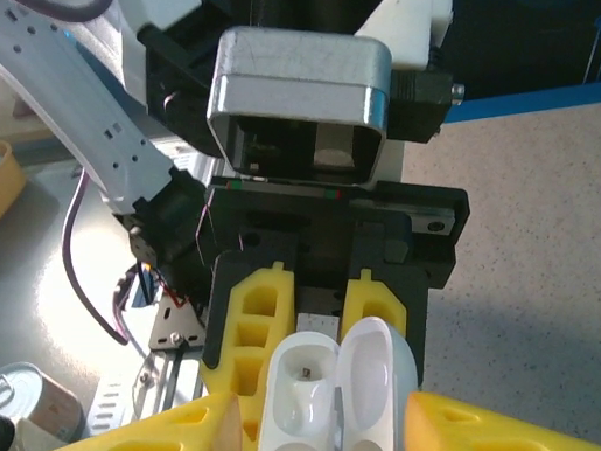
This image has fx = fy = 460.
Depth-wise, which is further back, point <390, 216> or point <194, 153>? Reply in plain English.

point <194, 153>

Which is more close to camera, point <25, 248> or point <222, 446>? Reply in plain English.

The nearer one is point <222, 446>.

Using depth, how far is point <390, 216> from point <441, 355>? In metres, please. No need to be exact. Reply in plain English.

Looks like 0.32 m.

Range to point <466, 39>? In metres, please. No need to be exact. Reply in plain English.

Estimated at 0.66 m.

